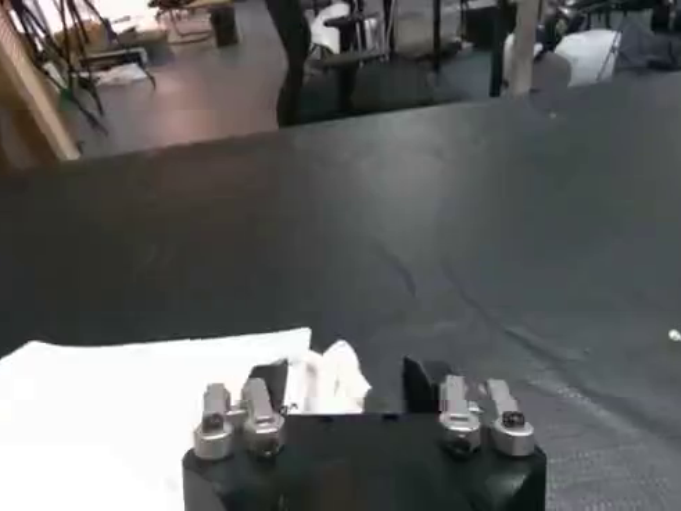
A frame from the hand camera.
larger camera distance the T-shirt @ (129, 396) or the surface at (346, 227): surface at (346, 227)
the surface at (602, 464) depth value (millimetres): 180
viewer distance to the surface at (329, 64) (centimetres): 129.0
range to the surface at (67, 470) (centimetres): 20.5
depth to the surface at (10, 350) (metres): 0.278
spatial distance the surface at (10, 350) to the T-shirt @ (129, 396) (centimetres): 10.8
